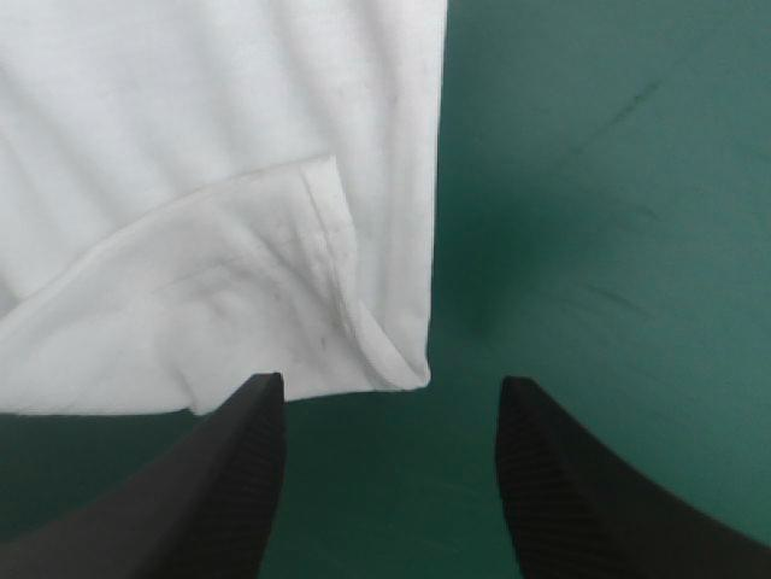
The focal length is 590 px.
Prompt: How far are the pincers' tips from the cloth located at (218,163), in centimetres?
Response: 6.9 centimetres

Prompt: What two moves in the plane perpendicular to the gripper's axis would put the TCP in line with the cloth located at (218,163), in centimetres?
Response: 4.0 centimetres left; 4.6 centimetres up

